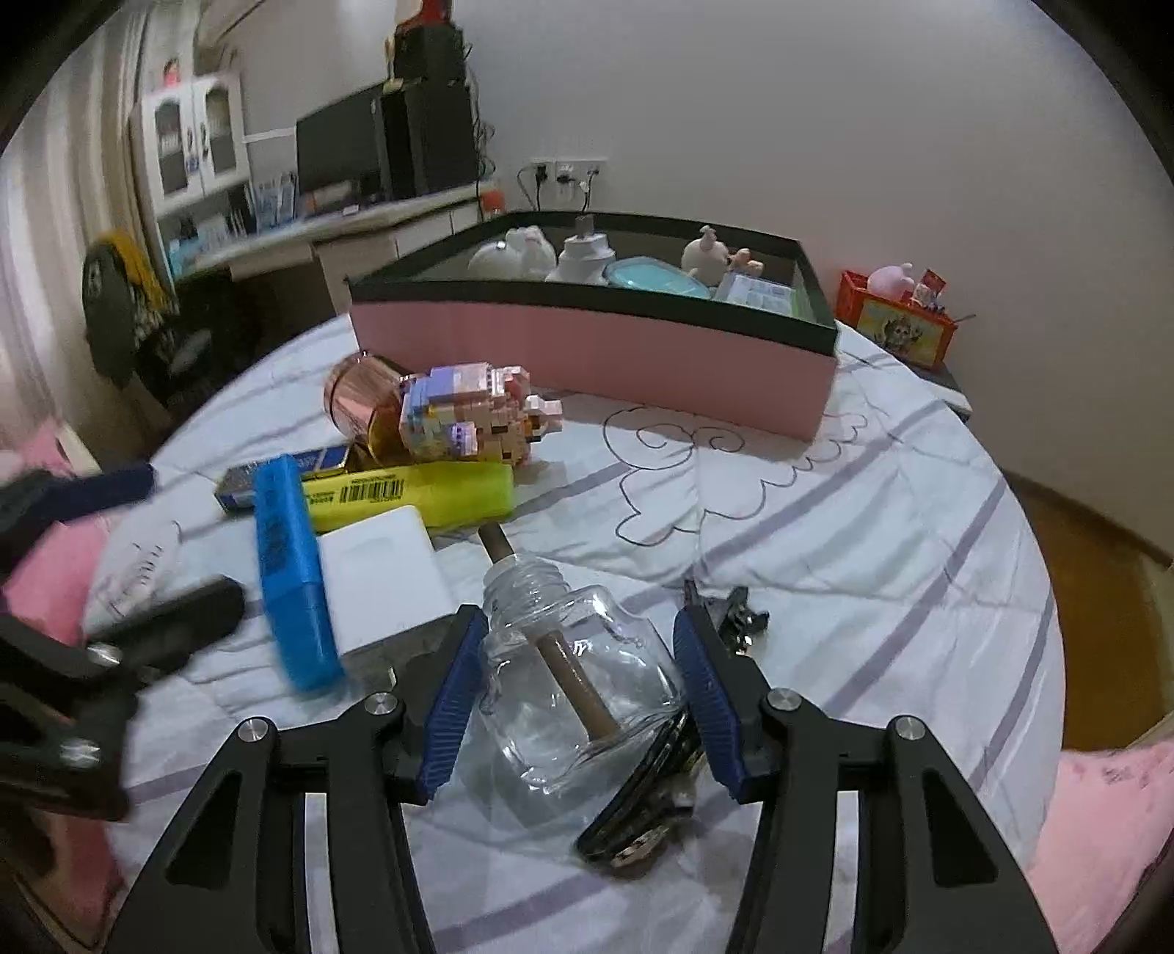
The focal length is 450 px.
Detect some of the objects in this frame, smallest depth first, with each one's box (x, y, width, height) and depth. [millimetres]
black hair clip: [575, 578, 194, 292], 88 mm
copper cylinder: [478, 523, 142, 218], 100 mm
white square box: [318, 506, 140, 186], 120 mm
blue marker: [254, 455, 89, 236], 122 mm
colorful block toy: [399, 363, 164, 103], 155 mm
yellow highlighter: [303, 462, 210, 72], 162 mm
copper cylinder: [324, 352, 83, 113], 171 mm
pink box: [351, 300, 485, 141], 188 mm
red toy box: [835, 271, 122, 98], 872 mm

